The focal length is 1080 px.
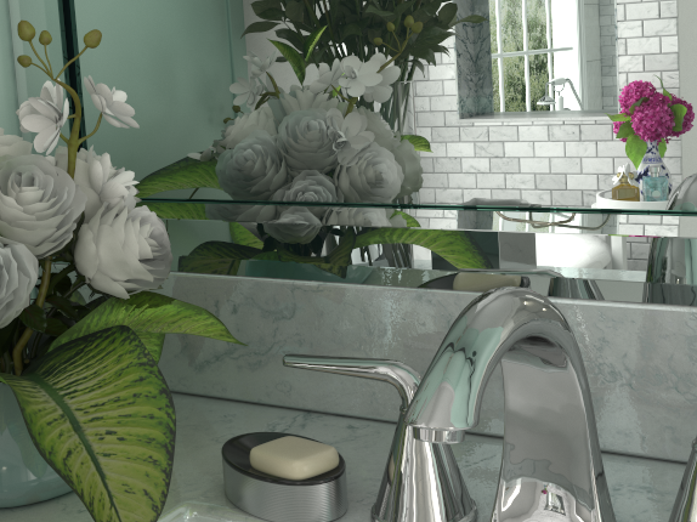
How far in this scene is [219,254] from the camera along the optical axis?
1112mm

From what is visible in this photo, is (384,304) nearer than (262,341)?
Yes

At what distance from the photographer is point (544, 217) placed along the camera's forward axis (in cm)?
92

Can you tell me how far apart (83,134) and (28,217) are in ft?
1.23

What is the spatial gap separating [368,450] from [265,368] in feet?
0.57

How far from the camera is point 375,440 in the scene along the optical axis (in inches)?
39.8

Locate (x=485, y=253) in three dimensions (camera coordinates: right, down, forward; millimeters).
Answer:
(121, -7, 957)

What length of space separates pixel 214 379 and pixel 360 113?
334 millimetres

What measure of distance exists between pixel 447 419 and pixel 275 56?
0.55 meters

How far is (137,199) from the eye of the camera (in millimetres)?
953

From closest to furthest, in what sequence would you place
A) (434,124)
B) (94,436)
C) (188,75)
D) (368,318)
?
1. (94,436)
2. (434,124)
3. (368,318)
4. (188,75)

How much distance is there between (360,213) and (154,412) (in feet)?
0.99

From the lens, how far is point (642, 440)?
919 millimetres

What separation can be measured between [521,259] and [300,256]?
0.76ft

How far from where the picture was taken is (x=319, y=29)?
1015 mm

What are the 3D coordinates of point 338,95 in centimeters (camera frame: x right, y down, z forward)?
(-1, -16, 102)

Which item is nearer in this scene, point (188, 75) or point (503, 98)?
point (503, 98)

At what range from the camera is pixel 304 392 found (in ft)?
3.59

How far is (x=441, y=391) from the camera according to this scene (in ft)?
1.97

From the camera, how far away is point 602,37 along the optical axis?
878 mm

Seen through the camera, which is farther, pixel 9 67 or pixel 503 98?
pixel 9 67

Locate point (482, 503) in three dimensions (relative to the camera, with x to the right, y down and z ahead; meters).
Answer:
(0.11, 0.19, 0.86)

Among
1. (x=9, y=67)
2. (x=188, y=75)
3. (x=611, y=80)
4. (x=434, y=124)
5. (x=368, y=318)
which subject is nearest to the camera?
(x=611, y=80)
